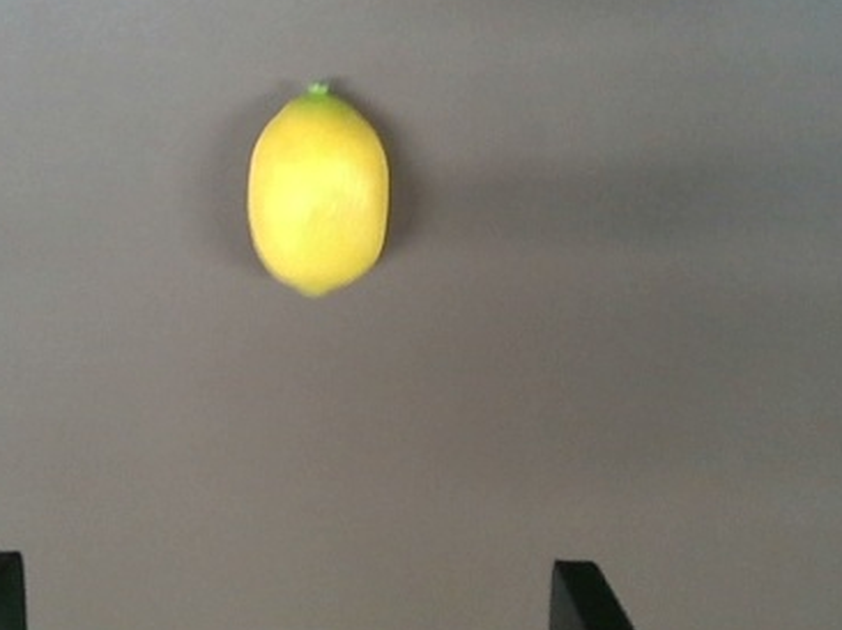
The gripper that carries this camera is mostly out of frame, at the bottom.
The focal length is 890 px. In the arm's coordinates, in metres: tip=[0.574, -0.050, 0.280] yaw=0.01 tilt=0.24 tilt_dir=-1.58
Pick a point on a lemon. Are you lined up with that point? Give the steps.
Lemon: pixel (318, 191)
Where the gripper would land: (322, 237)
Gap right in the image ≈ -0.001 m
Gap up in the image ≈ 0.019 m
Image right, in the arm's axes = (cos(yaw), sin(yaw)) = (cos(0.01), sin(0.01)) = (1.000, 0.010)
Image up, in the arm's axes = (-sin(yaw), cos(yaw)) = (-0.010, 1.000)
Move = gap right · image right + gap up · image up = -0.001 · (1.000, 0.010) + 0.019 · (-0.010, 1.000) = (-0.001, 0.019) m
Target = tip + move = (0.574, -0.050) + (-0.001, 0.019) = (0.573, -0.031) m
Length of the move = √((-0.001)² + 0.019²) = 0.019 m
Lined up (within 0.02 m)? 0.019 < 0.02, so yes
